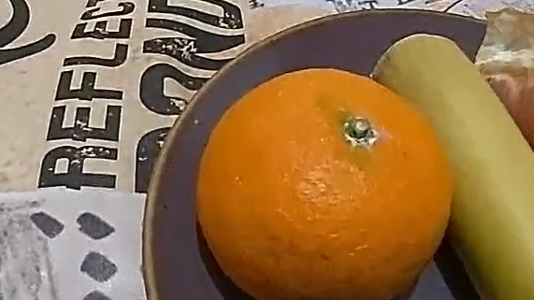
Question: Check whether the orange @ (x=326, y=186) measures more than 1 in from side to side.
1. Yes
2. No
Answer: 1

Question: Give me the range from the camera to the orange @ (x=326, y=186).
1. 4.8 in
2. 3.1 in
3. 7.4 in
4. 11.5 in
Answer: 1

